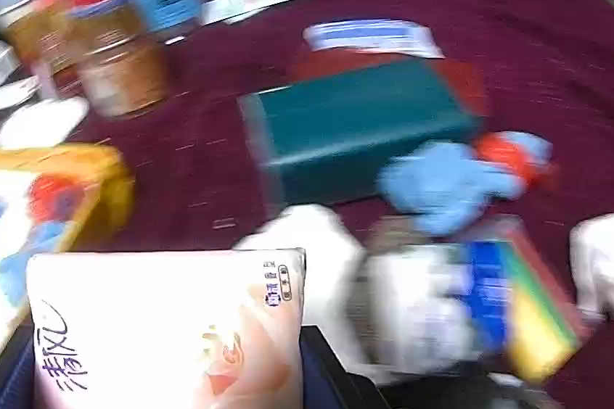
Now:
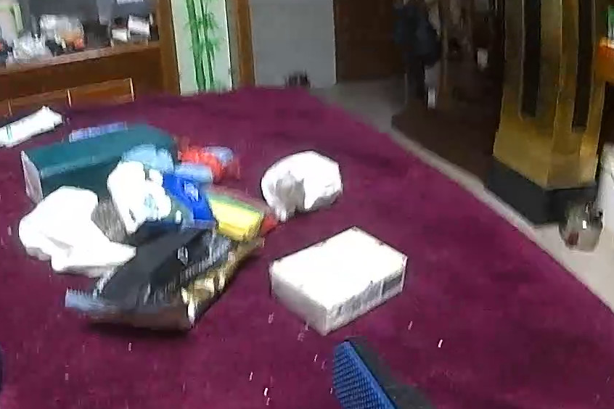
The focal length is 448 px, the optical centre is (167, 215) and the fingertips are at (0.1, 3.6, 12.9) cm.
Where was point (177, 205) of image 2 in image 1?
[472, 337]
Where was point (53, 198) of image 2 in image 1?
[293, 227]
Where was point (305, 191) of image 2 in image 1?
out of view
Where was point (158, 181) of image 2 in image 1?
[447, 277]
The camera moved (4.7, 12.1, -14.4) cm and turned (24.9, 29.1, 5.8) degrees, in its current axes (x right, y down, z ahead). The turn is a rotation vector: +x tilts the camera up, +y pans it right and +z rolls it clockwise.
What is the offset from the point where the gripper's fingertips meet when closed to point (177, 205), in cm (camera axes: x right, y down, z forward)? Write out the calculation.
In image 1: (472, 337)
Lens distortion: large, but it has little effect on this depth
Without the rotation = (472, 337) rotated by (-24.9, -29.1, -5.8) degrees = (254, 515)
Disparity in y = 515 - 205 = 310 px
Pixels from centre = 515 - 215 = 300 px
Depth = (focal length · move down - pixels from centre · move ahead) / disparity = (448 · 12.1 - 300 · (-14.4)) / 310 = (5420.8 - (-4320)) / 310 = 9740.8 / 310 = 31.4 cm
Right of the camera = (x - centre x) · depth / focal length = (177 - 167) · 31.4 / 448 = 0.7 cm
Down from the camera = (y - centre y) · depth / focal length = (205 - 215) · 31.4 / 448 = -0.7 cm
From the fingertips = (right, down, depth) - fingertips = (0.7, -0.7, 31.4) - (0.1, 3.6, 12.9) = (0.6, -4.3, 18.5) cm
Would the fingertips close on that exact spot? no
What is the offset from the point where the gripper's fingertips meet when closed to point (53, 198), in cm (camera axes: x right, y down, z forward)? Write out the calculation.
In image 1: (293, 227)
Lens distortion: small
Without the rotation = (293, 227) rotated by (-24.9, -29.1, -5.8) degrees = (70, 438)
Disparity in y = 438 - 198 = 240 px
Pixels from centre = 438 - 215 = 223 px
Depth = (focal length · move down - pixels from centre · move ahead) / disparity = (448 · 12.1 - 223 · (-14.4)) / 240 = (5420.8 - (-3211.2)) / 240 = 8632 / 240 = 36.0 cm
Right of the camera ≈ -9.4 cm
Down from the camera ≈ -1.4 cm
From the fingertips = (right, down, depth) - fingertips = (-9.4, -1.4, 36.0) - (0.1, 3.6, 12.9) = (-9.5, -5.0, 23.1) cm
Would the fingertips close on that exact spot? no
